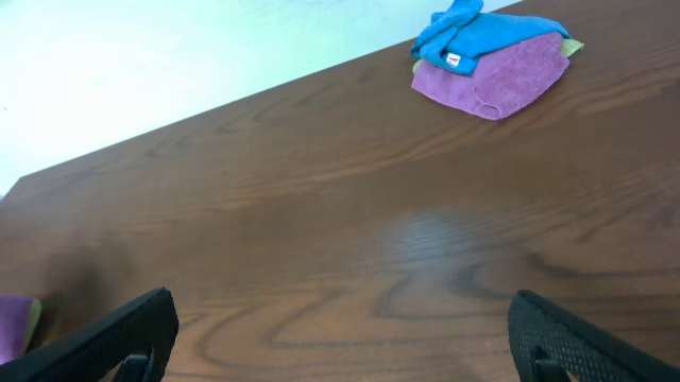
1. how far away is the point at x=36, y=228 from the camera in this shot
Roughly 780 millimeters from the viewpoint.
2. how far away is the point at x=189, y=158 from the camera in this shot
Roughly 737 millimeters from the viewpoint.
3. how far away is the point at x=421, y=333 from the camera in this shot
Roughly 353 millimeters from the viewpoint.
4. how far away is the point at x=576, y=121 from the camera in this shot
Roughly 448 millimeters from the viewpoint.
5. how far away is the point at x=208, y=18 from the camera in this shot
Roughly 706 millimeters from the viewpoint.
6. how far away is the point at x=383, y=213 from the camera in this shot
Roughly 466 millimeters from the viewpoint.
